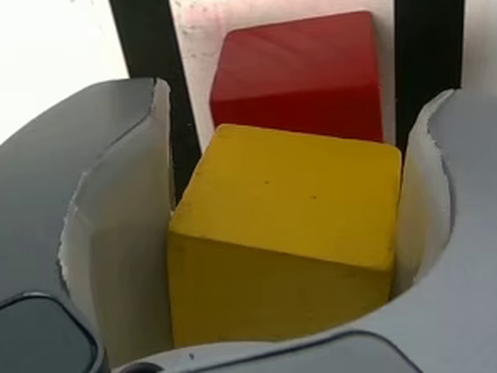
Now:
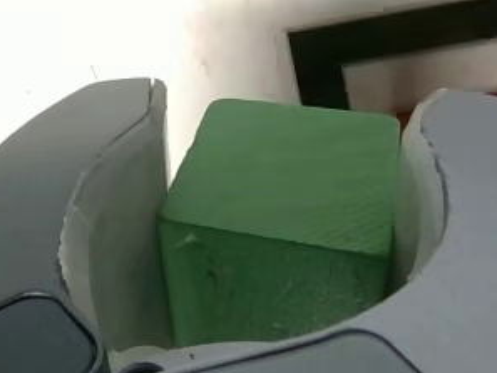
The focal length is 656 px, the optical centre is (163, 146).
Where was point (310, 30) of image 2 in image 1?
out of view
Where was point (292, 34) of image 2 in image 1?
out of view
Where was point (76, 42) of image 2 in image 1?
out of view
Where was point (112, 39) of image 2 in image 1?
out of view
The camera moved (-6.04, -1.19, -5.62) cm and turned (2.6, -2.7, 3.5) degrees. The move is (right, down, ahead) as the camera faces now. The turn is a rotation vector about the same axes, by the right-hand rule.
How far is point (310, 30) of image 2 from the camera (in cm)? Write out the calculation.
Same point in image 1: out of view, so can't triangulate
Estimated depth ≈ 23.6 cm
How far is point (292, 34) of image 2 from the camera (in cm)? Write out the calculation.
Same point in image 1: out of view, so can't triangulate
Estimated depth ≈ 23.8 cm
